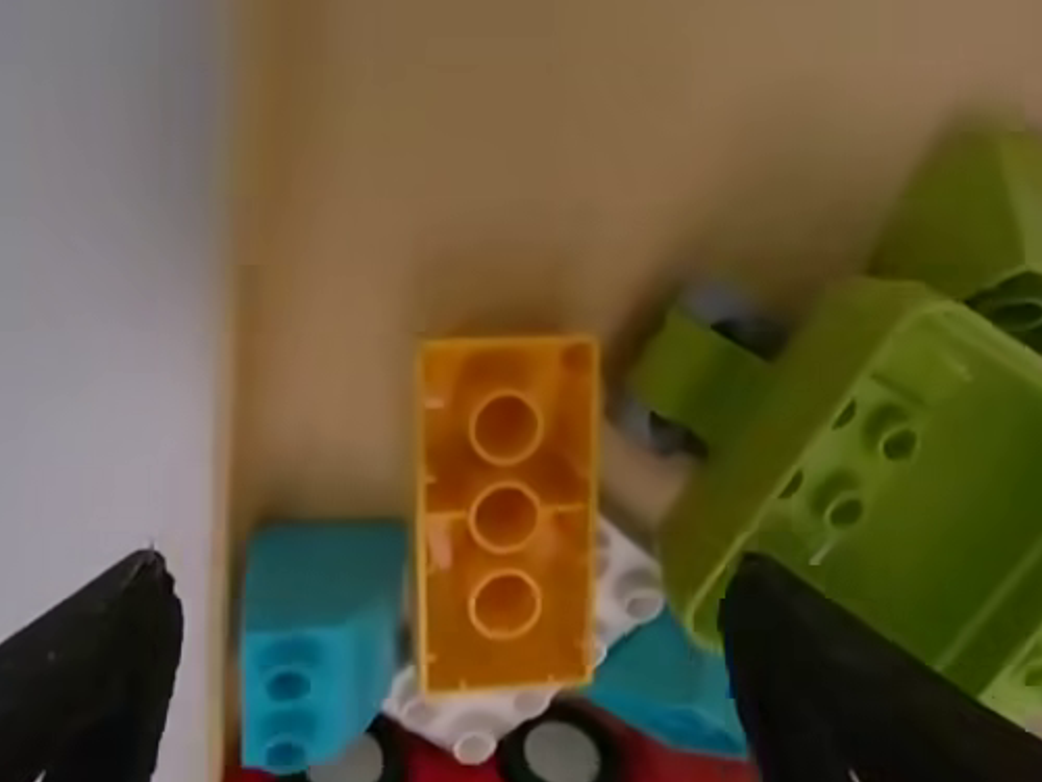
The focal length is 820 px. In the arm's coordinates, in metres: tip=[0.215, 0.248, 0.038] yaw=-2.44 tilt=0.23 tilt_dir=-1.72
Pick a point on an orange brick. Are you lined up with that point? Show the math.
Orange brick: at (505, 424)
Where the gripper would land: (385, 379)
Gap right in the picture ≈ 0.020 m
Gap up in the picture ≈ -0.004 m
Picture right, in the arm's axes = (cos(yaw), sin(yaw)) = (cos(-2.44), sin(-2.44)) = (-0.764, -0.645)
Picture up, in the arm's axes = (-sin(yaw), cos(yaw)) = (0.645, -0.764)
Move = gap right × picture right + gap up × picture up = 0.020 × (-0.764, -0.645) + (-0.004) × (0.645, -0.764) = (-0.018, -0.010) m
New position = tip + move = (0.215, 0.248) + (-0.018, -0.010) = (0.197, 0.238) m
Distance to move = √((-0.018)² + (-0.010)²) = 0.021 m
Lined up (within 0.02 m)? 0.021 ≥ 0.02, so no
